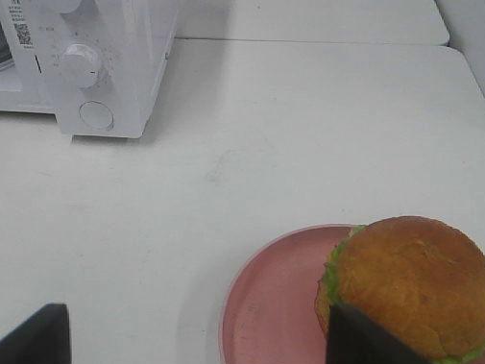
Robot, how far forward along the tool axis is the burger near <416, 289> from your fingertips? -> 16.1 cm
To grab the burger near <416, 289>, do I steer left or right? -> right
